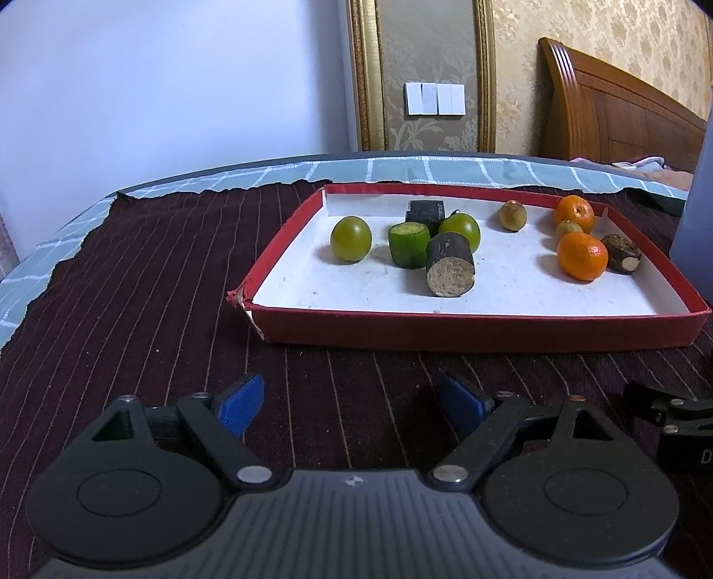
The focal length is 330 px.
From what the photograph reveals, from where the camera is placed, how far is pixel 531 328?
0.511 feet

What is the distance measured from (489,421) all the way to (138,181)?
103.4 cm

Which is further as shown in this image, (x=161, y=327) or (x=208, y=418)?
(x=161, y=327)

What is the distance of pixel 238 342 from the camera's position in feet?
0.665

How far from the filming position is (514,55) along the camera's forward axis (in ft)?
2.442

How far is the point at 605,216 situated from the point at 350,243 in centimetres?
28.1

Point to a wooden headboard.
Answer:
(624,116)

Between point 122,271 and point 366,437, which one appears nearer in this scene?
point 366,437

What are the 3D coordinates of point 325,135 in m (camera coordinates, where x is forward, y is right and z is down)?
(0.845, -0.078, -0.444)

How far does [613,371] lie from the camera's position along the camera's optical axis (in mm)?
153

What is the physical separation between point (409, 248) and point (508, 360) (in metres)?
0.112

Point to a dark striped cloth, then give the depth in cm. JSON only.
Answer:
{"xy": [134, 276], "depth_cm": 28.4}

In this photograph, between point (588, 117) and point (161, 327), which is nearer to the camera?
point (161, 327)

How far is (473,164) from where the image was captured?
0.489 meters

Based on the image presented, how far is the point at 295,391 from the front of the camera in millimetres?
170

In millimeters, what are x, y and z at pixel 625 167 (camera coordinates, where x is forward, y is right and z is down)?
(830, 977, -460)

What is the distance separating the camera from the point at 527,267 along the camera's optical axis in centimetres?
24.2

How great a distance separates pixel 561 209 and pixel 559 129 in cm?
83.6

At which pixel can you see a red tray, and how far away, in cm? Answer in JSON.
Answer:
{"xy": [481, 332], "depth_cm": 16.2}

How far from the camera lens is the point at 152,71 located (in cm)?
62.4
